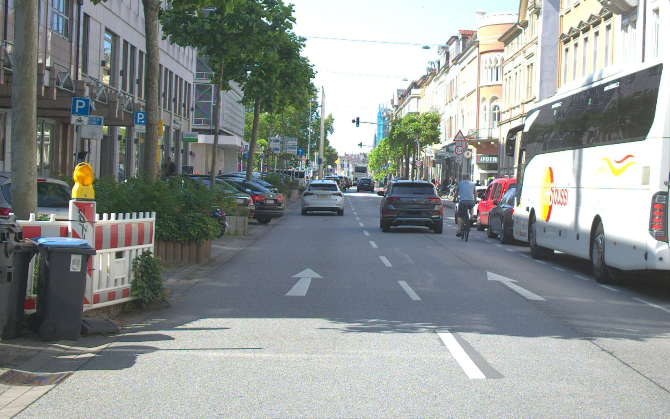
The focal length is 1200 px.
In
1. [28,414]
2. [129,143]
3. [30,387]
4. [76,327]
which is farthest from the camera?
[129,143]

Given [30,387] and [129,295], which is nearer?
[30,387]

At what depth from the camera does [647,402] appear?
8.35 metres

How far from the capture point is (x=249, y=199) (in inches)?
1433

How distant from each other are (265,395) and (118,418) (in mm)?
1235

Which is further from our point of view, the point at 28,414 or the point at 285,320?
the point at 285,320

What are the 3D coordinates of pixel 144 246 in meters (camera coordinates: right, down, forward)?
(-2.09, 0.45, 13.29)

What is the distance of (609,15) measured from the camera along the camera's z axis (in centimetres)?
5619

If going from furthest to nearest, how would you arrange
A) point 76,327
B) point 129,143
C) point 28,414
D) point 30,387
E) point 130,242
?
point 129,143, point 130,242, point 76,327, point 30,387, point 28,414

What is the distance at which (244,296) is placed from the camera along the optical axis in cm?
1556

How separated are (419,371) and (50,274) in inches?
151

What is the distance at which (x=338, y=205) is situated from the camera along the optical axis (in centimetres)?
4870

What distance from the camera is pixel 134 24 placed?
2432 inches

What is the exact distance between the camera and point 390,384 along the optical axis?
912cm

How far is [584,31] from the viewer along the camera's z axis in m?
62.4

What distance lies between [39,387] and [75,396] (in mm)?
716

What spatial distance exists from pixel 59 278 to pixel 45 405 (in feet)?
10.2

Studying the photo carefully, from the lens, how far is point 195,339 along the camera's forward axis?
1132cm

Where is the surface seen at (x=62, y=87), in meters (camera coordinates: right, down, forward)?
(-7.71, -3.32, 34.10)

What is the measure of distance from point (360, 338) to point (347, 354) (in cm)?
107

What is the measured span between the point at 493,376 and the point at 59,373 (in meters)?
3.44

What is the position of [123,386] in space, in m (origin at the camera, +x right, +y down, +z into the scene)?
(-1.53, 1.32, 8.78)

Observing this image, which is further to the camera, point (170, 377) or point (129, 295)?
point (129, 295)
